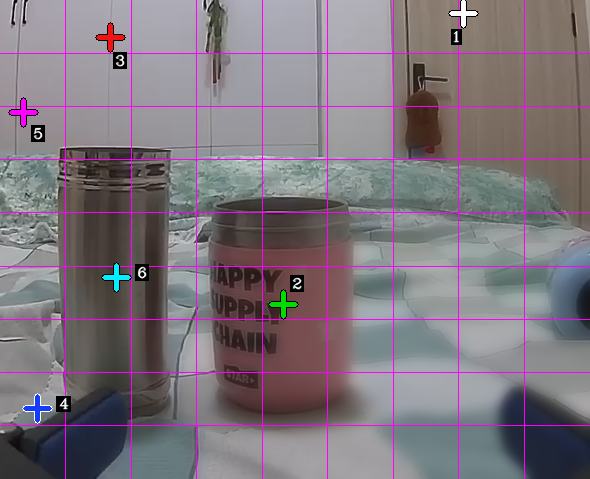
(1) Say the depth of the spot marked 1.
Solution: about 230.0 centimetres
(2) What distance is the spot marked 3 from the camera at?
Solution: about 225.0 centimetres
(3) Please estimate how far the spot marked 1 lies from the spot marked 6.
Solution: about 237.2 centimetres
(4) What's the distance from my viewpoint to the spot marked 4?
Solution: about 29.9 centimetres
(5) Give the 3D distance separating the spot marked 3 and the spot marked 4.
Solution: about 224.8 centimetres
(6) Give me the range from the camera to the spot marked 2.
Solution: about 29.9 centimetres
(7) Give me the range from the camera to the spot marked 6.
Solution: about 29.7 centimetres
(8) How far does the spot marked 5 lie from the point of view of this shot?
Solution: about 226.3 centimetres
